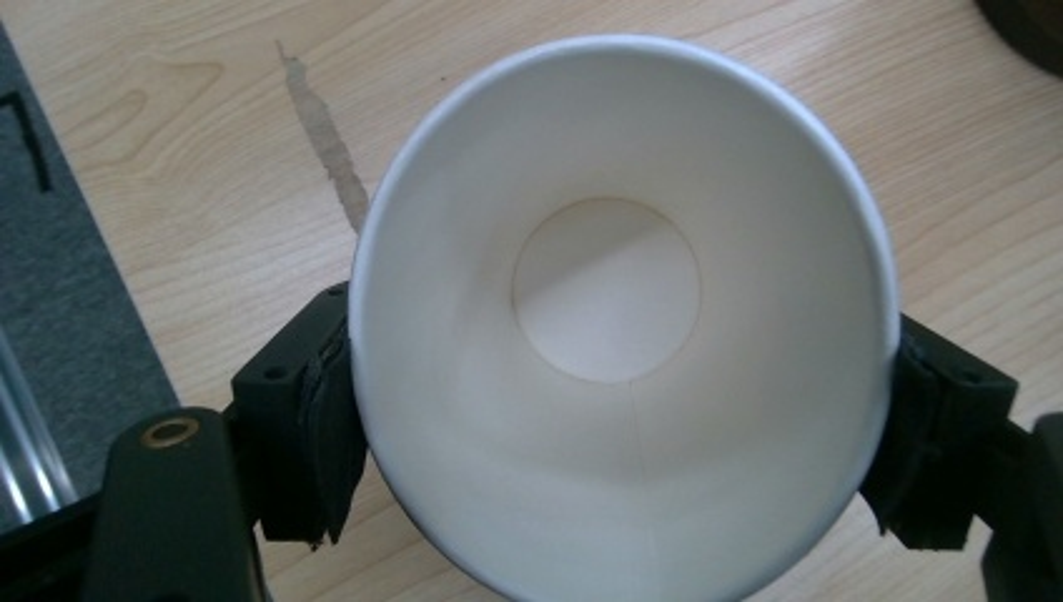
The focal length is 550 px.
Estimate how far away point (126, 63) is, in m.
0.170
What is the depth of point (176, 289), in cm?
16.6
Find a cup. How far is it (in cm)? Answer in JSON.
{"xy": [628, 339], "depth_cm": 14.1}
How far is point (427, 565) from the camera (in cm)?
16.3
